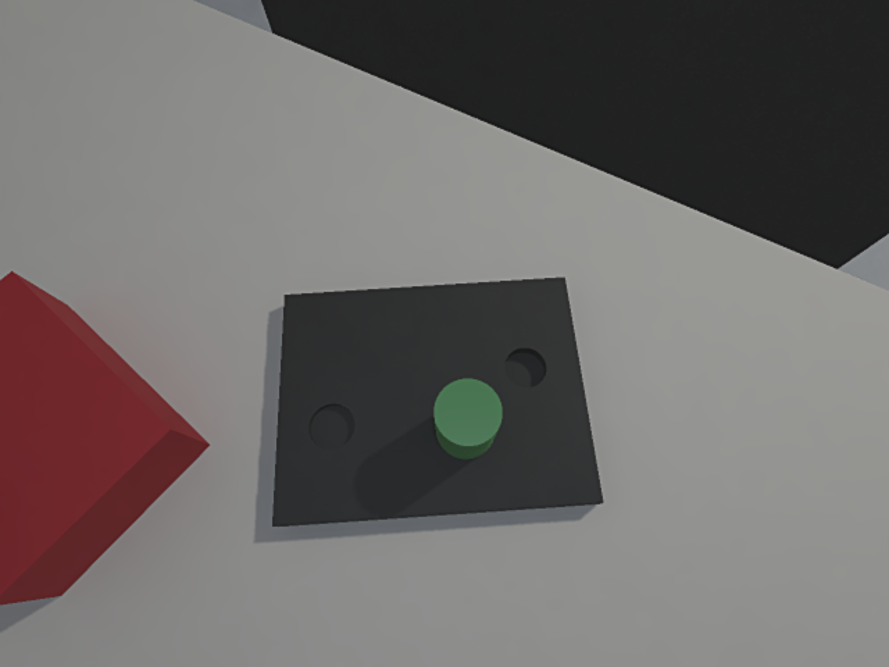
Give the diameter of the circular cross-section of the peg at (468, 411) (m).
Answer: ~0.033 metres
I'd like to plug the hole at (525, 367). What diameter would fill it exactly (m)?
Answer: ~0.025 metres
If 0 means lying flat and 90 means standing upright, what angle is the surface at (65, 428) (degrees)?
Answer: ~0°
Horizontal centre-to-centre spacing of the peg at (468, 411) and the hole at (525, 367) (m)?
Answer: ~0.051 metres
